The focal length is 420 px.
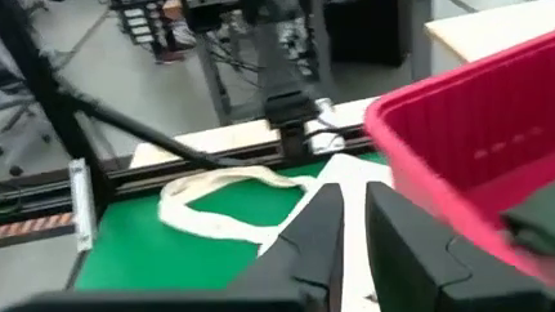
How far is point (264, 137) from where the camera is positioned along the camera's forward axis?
877mm

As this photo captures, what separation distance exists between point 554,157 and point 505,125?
11.4 centimetres

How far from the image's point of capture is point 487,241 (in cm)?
32.9

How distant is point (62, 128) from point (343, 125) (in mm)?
520

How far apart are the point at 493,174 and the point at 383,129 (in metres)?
0.246

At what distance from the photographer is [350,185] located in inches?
27.94

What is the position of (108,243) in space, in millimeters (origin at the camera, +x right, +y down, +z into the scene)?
(-288, 149, 746)

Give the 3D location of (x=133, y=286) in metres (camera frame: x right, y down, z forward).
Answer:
(-0.217, 0.198, 0.658)

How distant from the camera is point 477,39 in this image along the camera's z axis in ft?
3.319

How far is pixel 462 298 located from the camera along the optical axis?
0.178 ft

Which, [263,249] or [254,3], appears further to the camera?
[263,249]

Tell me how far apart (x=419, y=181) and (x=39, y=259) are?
65.2cm

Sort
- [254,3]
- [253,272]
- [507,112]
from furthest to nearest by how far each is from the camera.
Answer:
[507,112] > [254,3] > [253,272]

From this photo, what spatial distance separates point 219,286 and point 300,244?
0.578 metres

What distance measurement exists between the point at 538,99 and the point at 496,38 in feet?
1.677

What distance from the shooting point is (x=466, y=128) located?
0.561m

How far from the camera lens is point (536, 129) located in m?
0.588

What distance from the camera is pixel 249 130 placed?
0.907 m

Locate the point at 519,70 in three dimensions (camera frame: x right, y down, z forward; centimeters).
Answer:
(33.1, -11.7, 53.9)

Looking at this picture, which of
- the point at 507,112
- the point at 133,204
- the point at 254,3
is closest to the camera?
the point at 254,3

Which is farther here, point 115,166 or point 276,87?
point 115,166

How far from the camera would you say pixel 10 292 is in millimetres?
694

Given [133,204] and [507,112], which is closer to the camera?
[507,112]
